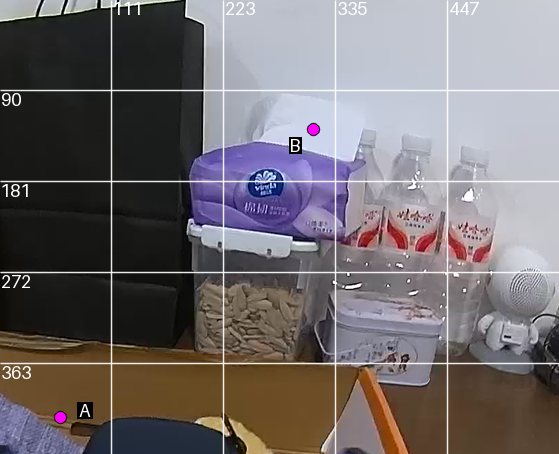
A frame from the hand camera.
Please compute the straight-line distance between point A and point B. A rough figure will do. 33 cm
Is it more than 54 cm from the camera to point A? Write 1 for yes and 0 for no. 0
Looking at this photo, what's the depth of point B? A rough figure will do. 48 cm
